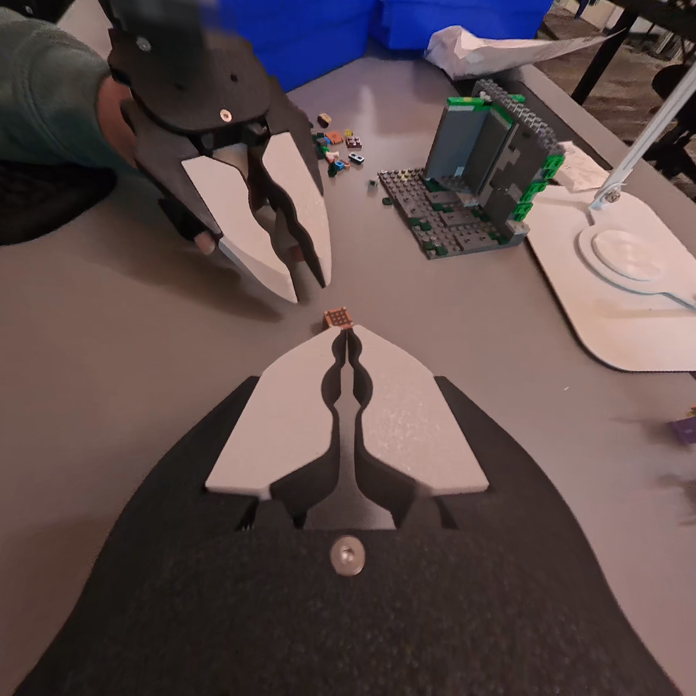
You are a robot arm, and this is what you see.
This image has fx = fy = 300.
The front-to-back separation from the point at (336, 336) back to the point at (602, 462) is 64 millimetres.
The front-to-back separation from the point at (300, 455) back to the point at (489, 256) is 196 millimetres.
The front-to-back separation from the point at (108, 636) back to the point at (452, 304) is 192 millimetres.
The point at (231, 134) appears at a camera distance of 169 millimetres.
